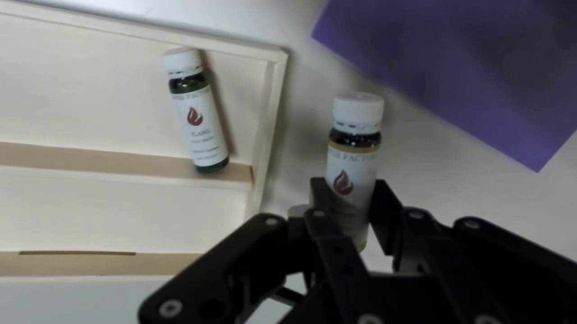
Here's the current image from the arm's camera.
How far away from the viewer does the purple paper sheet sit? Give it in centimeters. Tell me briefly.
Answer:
Maybe 25.2 cm.
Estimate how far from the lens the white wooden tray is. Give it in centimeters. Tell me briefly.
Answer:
About 21.4 cm.
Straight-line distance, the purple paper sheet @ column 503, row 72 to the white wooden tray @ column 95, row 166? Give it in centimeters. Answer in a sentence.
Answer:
I get 29.9 cm.
